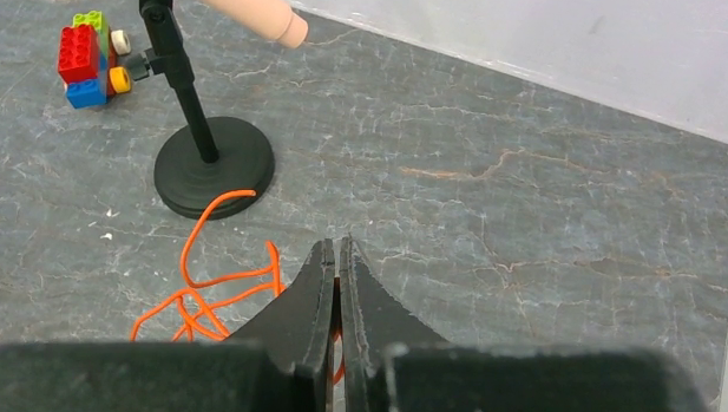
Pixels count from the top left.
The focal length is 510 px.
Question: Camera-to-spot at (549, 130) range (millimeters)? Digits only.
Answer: 513

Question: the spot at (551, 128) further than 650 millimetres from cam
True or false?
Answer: false

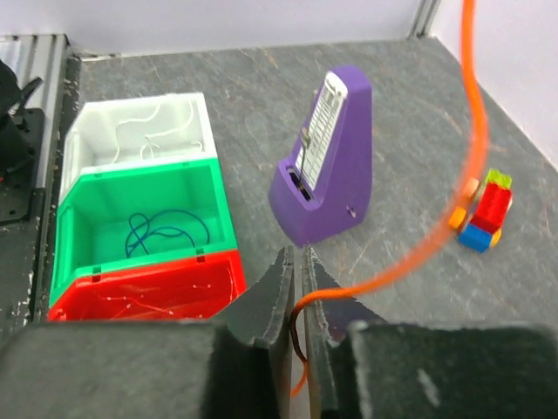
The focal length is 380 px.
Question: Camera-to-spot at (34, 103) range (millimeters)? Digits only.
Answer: 578

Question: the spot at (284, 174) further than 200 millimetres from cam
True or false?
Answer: true

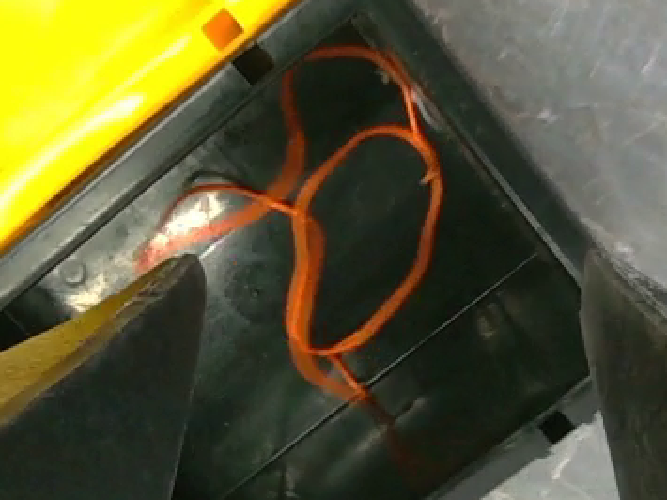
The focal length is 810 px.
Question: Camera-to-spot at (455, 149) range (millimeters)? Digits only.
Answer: 253

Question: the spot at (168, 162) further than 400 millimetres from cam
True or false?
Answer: false

